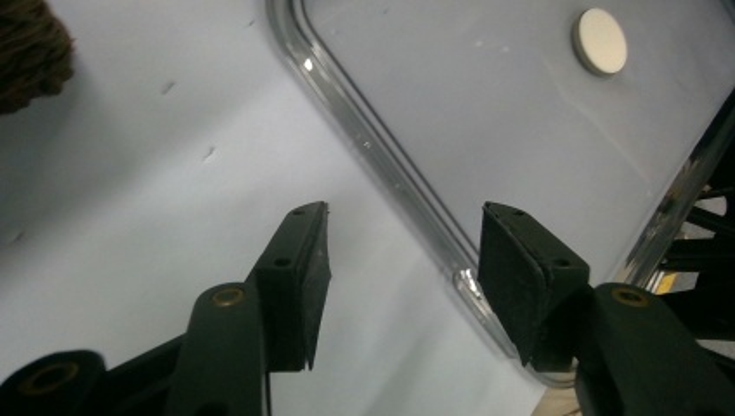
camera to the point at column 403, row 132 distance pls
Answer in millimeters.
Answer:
142
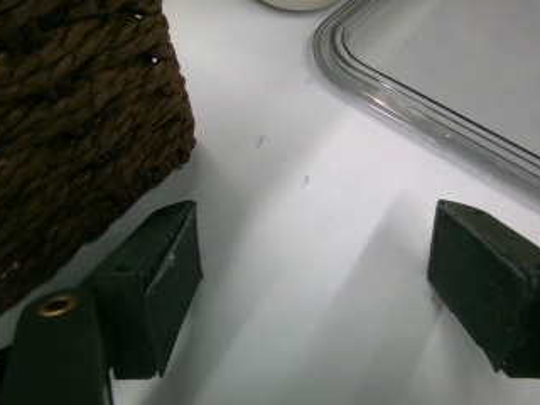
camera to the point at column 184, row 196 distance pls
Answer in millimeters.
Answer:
115
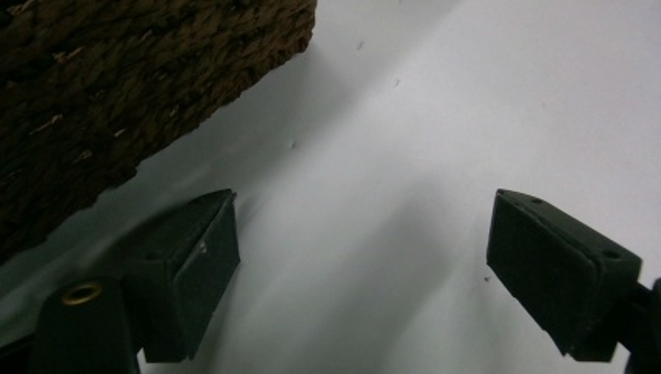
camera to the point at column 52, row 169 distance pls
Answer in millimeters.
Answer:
79
